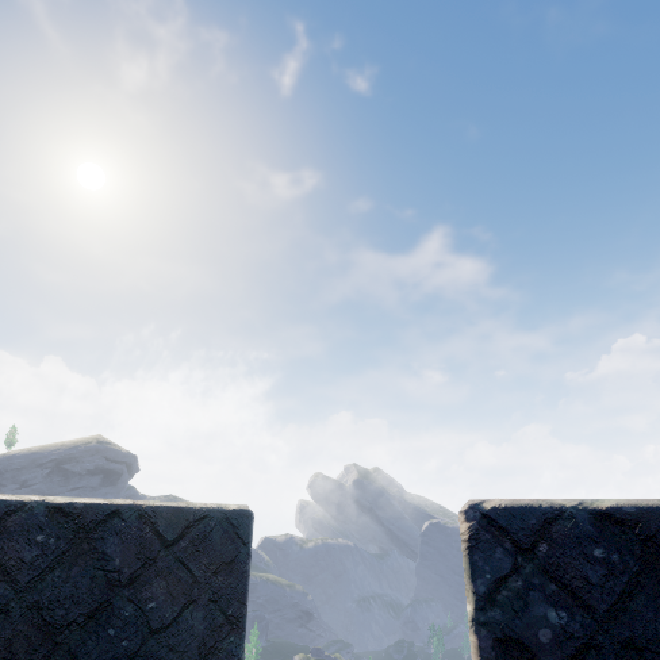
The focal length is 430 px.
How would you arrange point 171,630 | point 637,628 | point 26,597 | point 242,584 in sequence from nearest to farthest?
1. point 637,628
2. point 26,597
3. point 171,630
4. point 242,584

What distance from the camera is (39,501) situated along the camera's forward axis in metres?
1.78

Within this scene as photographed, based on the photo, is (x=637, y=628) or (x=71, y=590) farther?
(x=71, y=590)

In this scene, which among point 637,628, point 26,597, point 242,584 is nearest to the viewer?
point 637,628

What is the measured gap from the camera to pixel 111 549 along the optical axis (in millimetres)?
1813

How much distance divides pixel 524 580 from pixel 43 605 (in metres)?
1.84

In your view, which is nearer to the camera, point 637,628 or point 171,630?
point 637,628

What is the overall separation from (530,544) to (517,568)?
94 millimetres

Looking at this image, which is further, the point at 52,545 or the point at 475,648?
the point at 52,545

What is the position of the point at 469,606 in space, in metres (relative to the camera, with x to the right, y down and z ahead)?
(0.48, 0.98, 1.43)

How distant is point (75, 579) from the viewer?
171 centimetres

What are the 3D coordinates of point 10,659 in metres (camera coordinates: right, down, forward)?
(-1.23, 1.28, 1.52)

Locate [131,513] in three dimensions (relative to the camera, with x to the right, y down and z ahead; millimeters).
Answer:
(-917, 871, 1906)

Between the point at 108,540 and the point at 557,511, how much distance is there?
6.01 feet

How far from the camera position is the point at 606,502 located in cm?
146

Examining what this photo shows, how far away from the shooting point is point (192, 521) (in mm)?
2013

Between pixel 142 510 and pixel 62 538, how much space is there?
0.33 meters

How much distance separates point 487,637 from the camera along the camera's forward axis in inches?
53.2

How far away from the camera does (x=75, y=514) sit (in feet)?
5.91

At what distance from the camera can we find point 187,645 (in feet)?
5.90

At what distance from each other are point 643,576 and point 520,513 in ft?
1.24

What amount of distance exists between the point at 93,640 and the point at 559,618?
5.84 feet

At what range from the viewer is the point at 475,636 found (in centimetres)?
138
